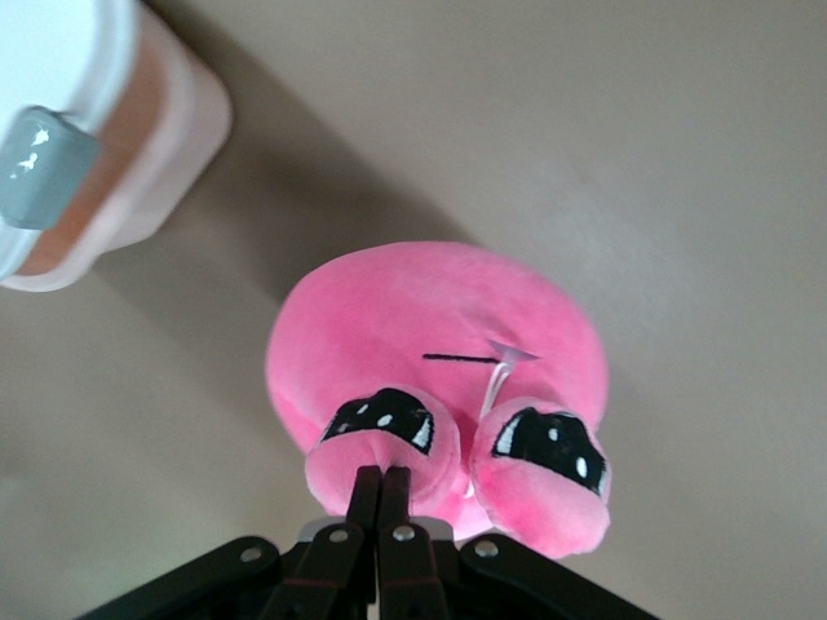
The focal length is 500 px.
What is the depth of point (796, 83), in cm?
42.7
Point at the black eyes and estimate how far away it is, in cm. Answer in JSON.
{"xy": [380, 416], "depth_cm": 17.0}
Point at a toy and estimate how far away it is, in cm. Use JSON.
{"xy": [439, 336], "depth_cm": 21.0}
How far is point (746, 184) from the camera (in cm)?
45.0
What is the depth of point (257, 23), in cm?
45.2
